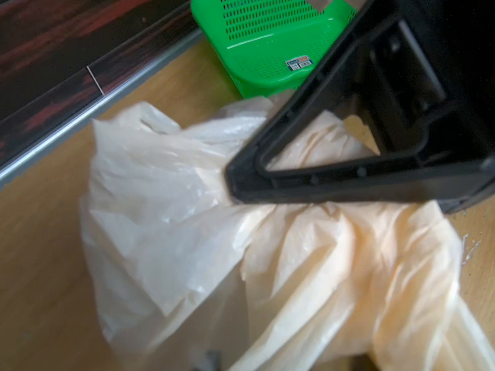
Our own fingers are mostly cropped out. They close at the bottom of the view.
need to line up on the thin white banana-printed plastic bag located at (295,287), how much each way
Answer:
Right 0.005 meters / up 0.033 meters
